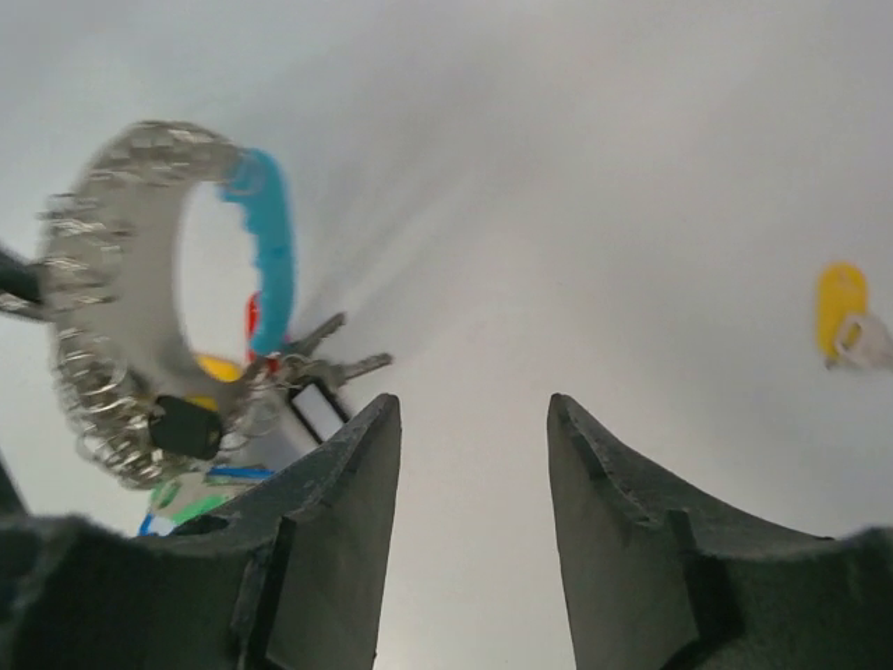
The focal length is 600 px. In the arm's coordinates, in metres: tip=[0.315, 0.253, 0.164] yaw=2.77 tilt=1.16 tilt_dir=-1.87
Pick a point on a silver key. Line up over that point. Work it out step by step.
Silver key: pixel (867, 348)
Going straight down, the gripper lands at: (525, 449)
Gap right in the picture: about 0.168 m
Gap up in the picture: about 0.046 m
Picture right, in the arm's axes = (cos(yaw), sin(yaw)) = (cos(2.77), sin(2.77)) = (-0.932, 0.363)
Picture up, in the arm's axes = (-sin(yaw), cos(yaw)) = (-0.363, -0.932)
Move = gap right * picture right + gap up * picture up = 0.168 * (-0.932, 0.363) + 0.046 * (-0.363, -0.932) = (-0.173, 0.018) m
New position = tip + move = (0.315, 0.253) + (-0.173, 0.018) = (0.142, 0.271) m
Distance to move = sqrt((-0.173)^2 + 0.018^2) = 0.174 m
Lined up to begin with (within 0.02 m)? 0.174 >= 0.02, so no
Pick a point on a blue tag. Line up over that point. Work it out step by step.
Blue tag: pixel (254, 189)
Going straight down, the gripper lands at: (525, 449)
Gap right in the picture: about -0.095 m
Gap up in the picture: about 0.094 m
Picture right, in the arm's axes = (cos(yaw), sin(yaw)) = (cos(2.77), sin(2.77)) = (-0.932, 0.363)
Picture up, in the arm's axes = (-sin(yaw), cos(yaw)) = (-0.363, -0.932)
Move = gap right * picture right + gap up * picture up = -0.095 * (-0.932, 0.363) + 0.094 * (-0.363, -0.932) = (0.054, -0.122) m
New position = tip + move = (0.315, 0.253) + (0.054, -0.122) = (0.369, 0.131) m
Distance to move = sqrt(0.054^2 + (-0.122)^2) = 0.133 m
Lined up to begin with (within 0.02 m)? 0.133 >= 0.02, so no
